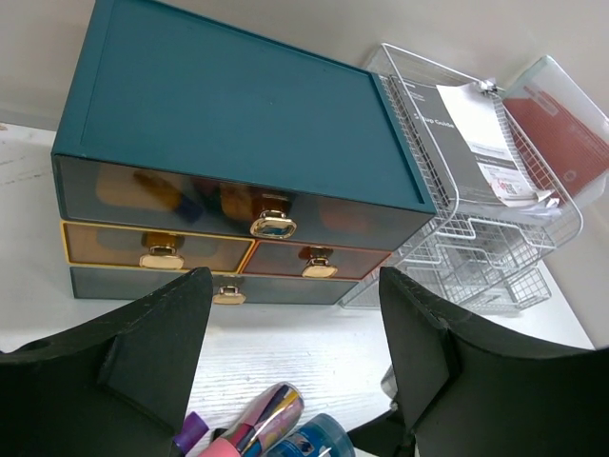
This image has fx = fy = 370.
(1) Based on the image, is the gold drawer handle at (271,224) less than 1.3 centimeters across?
Solution: No
(2) If someone slid the drawer chest over to the gold drawer handle, would it travel up or down in the frame?
Solution: Down
